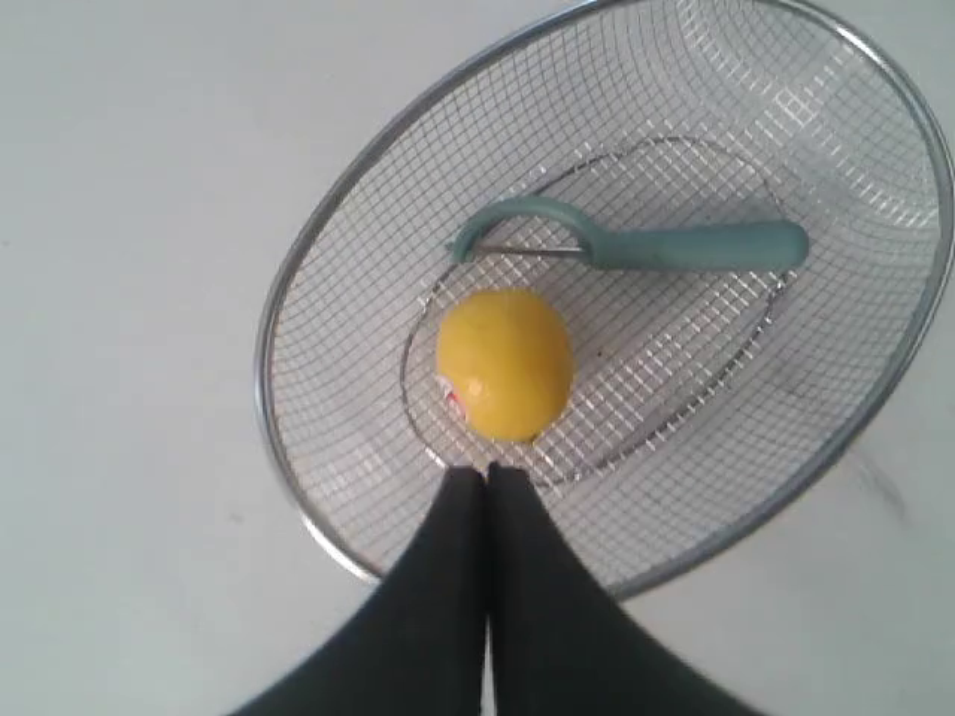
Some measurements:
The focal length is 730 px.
Question: Looking at the lemon, how wide is it in centimetres?
Answer: Roughly 5.6 cm.

Question: Estimate the distance between the camera and the peeler. (Unit: centimetres)
Answer: Roughly 33.2 cm.

